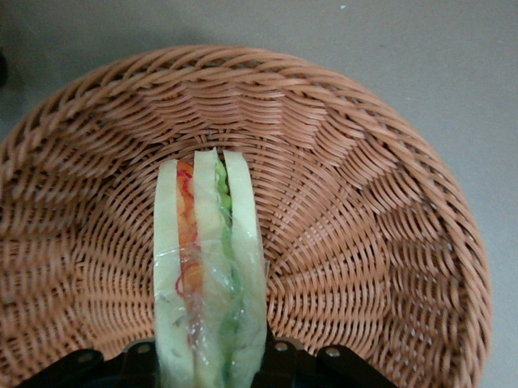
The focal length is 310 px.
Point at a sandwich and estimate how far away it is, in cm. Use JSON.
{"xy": [209, 282], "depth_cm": 12.6}
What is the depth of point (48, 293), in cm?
19.3
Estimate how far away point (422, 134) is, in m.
0.196
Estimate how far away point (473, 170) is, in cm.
19.8
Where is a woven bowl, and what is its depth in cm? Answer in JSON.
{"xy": [375, 254], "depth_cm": 20.1}
